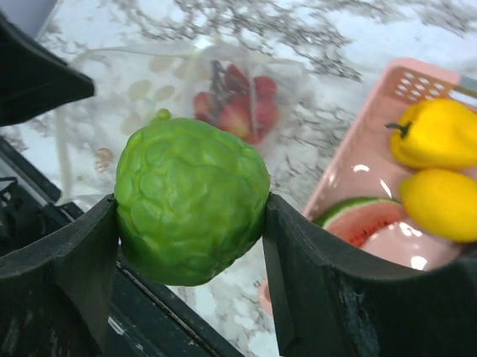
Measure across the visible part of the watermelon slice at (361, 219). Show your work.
Physical size: about 5.0 cm
Opposite edges: (349, 199), (371, 235)
Apparent size = sqrt((371 - 349)^2 + (235 - 199)^2) = 42 px
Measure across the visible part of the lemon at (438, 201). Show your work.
Physical size: about 6.8 cm
Opposite edges: (438, 168), (438, 235)
Apparent size = 235 - 168 = 67 px
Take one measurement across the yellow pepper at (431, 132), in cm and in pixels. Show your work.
Physical size: about 6.9 cm
Opposite edges: (431, 100), (431, 167)
Apparent size = 167 - 100 = 67 px
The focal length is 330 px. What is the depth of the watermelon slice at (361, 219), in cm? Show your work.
Distance from the camera = focal length * physical size / apparent size = 330 * 5.0 / 42 = 39.3 cm
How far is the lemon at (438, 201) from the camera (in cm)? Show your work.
Distance from the camera = focal length * physical size / apparent size = 330 * 6.8 / 67 = 33.5 cm
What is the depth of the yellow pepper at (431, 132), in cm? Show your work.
Distance from the camera = focal length * physical size / apparent size = 330 * 6.9 / 67 = 34.0 cm
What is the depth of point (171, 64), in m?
0.52
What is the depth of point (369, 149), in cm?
39.8
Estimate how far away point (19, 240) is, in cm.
49.4
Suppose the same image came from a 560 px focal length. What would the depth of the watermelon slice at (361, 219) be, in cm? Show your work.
Distance from the camera = focal length * physical size / apparent size = 560 * 5.0 / 42 = 66.7 cm
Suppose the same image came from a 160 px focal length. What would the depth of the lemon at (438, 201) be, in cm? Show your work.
Distance from the camera = focal length * physical size / apparent size = 160 * 6.8 / 67 = 16.2 cm
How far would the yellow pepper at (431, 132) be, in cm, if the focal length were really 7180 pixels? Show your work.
Distance from the camera = focal length * physical size / apparent size = 7180 * 6.9 / 67 = 739.4 cm
